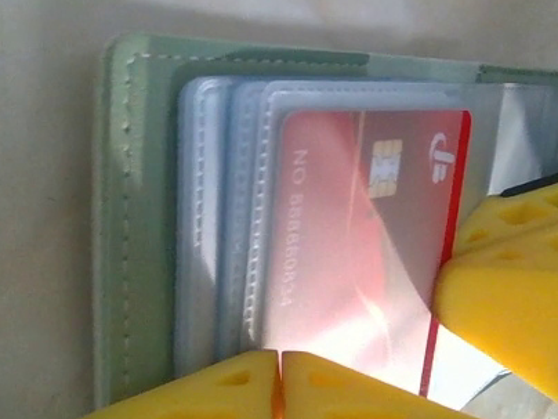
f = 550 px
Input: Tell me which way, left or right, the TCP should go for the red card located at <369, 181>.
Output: right
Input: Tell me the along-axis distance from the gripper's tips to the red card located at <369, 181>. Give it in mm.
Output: 20
